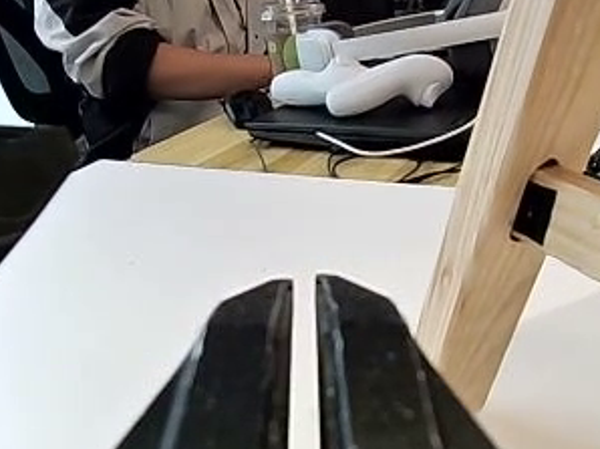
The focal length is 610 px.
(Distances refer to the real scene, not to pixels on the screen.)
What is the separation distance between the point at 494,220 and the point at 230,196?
38.3 cm

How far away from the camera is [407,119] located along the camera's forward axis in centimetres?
62.9

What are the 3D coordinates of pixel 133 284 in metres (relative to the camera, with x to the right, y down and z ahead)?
(-0.114, 0.042, 0.418)

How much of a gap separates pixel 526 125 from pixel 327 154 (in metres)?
0.47

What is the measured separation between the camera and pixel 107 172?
0.67 meters

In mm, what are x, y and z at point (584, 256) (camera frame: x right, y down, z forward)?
(79, 9, 169)

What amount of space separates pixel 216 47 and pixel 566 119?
3.054 ft

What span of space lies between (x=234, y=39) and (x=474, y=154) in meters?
0.94

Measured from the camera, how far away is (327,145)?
0.65 metres

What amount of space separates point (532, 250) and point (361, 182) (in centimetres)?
34.5

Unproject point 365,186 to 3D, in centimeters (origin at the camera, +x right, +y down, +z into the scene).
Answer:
(5.6, -3.2, 52.4)

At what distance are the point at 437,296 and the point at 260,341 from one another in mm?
134

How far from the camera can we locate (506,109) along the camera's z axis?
0.17 meters

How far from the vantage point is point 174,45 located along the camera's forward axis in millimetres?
945

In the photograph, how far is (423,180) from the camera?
0.54 m

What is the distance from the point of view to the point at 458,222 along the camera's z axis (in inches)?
7.51

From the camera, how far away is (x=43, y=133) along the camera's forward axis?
100mm

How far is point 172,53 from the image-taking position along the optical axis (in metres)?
0.93
